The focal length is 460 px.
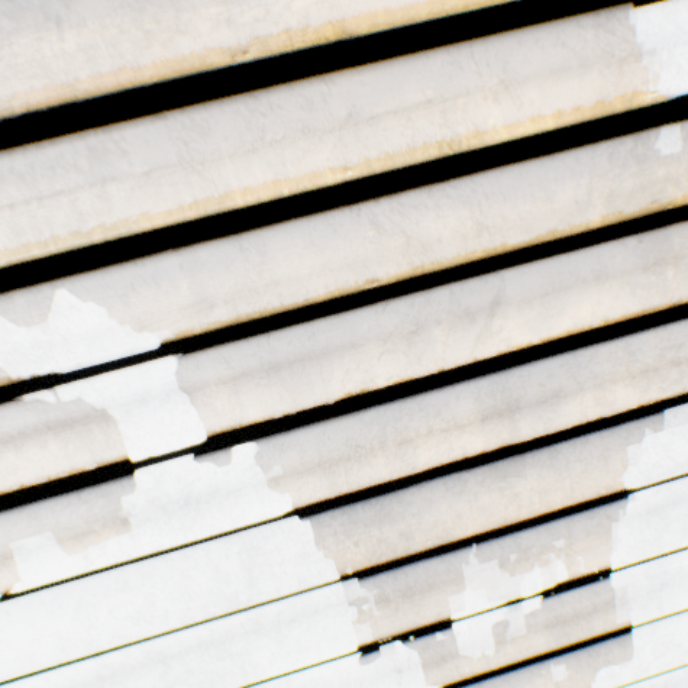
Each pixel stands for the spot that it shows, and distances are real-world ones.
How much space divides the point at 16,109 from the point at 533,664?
187 cm

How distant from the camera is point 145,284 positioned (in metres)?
0.94

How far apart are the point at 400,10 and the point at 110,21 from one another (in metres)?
0.53

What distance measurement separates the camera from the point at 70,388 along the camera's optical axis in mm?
941

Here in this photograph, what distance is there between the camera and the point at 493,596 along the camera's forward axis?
126cm

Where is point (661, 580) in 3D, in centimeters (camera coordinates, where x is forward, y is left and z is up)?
(137, -93, -70)

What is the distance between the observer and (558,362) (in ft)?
3.81

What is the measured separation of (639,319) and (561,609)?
0.84 m

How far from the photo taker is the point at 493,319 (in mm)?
1107

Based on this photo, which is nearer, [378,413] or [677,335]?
[378,413]

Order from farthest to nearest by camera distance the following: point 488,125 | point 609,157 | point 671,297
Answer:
point 671,297 → point 609,157 → point 488,125

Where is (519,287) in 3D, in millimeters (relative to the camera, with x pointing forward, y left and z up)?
(1105, -396, 121)

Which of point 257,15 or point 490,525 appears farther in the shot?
point 490,525

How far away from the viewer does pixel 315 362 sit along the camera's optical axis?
3.41 feet

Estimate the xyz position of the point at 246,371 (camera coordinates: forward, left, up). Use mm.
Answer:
(1011, 217, -66)

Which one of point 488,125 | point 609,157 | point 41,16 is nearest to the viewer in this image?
point 41,16

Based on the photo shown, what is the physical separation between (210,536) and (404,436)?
0.53m

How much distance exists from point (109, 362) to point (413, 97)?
820mm

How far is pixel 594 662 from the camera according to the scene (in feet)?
4.53

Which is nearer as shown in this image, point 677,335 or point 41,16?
point 41,16

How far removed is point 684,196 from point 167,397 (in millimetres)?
1248

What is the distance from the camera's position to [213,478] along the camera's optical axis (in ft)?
3.41

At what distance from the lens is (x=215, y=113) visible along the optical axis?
916 millimetres
